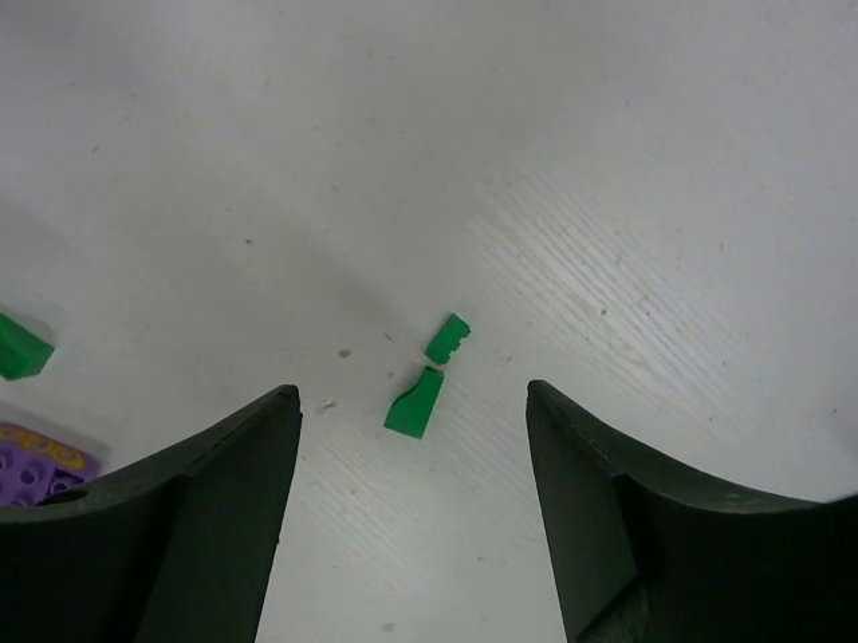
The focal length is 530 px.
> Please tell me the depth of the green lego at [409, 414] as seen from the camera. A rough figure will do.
244 millimeters
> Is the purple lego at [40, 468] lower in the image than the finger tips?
yes
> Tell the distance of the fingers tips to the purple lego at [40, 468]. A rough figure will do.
207 millimeters
